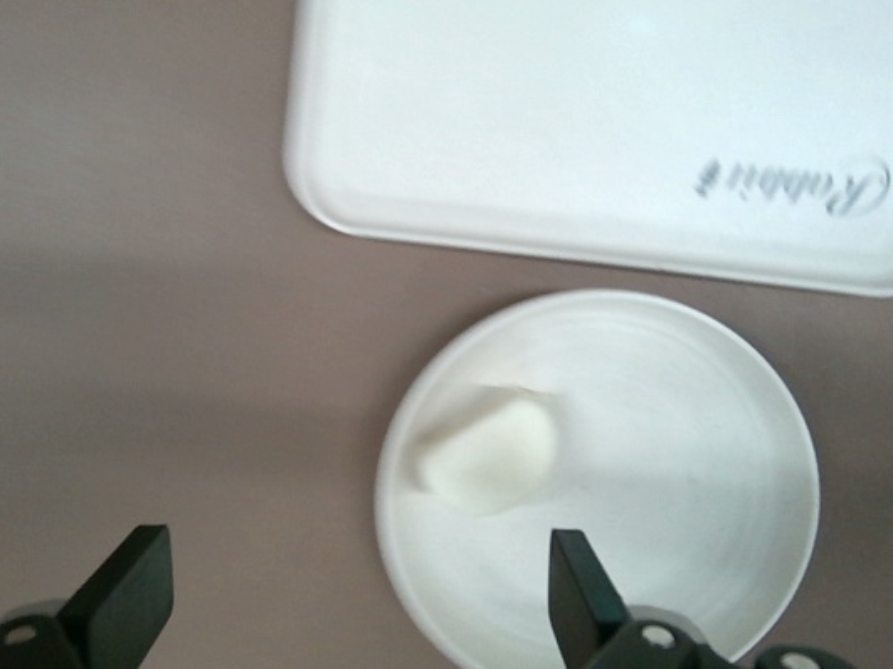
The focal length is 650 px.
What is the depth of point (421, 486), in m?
0.316
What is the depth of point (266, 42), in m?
0.304
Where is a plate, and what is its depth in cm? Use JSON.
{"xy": [685, 473], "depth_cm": 31.5}
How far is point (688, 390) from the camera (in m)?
0.310
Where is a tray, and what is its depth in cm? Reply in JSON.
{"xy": [673, 91], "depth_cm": 29.6}
